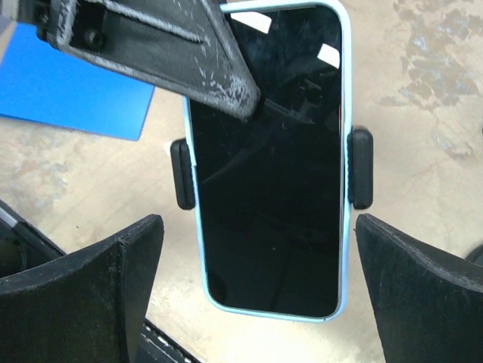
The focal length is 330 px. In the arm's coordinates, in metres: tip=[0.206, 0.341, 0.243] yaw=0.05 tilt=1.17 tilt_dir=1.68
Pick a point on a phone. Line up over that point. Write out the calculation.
Phone: pixel (271, 158)
Spot straight below the gripper: (262, 224)
Offset right in the picture ≈ 0.006 m
Offset up in the picture ≈ 0.028 m
Picture right, in the arm's axes = (cos(yaw), sin(yaw)) = (cos(0.05), sin(0.05)) = (0.999, 0.050)
Picture up, in the arm's axes = (-sin(yaw), cos(yaw)) = (-0.050, 0.999)
Move = offset right × picture right + offset up × picture up = 0.006 × (0.999, 0.050) + 0.028 × (-0.050, 0.999) = (0.005, 0.028) m
Target = tip + move = (0.206, 0.341) + (0.005, 0.028) = (0.211, 0.369) m
Length of the move = √(0.005² + 0.028²) = 0.028 m
Lined up already (within 0.02 m)? 0.028 ≥ 0.02, so no
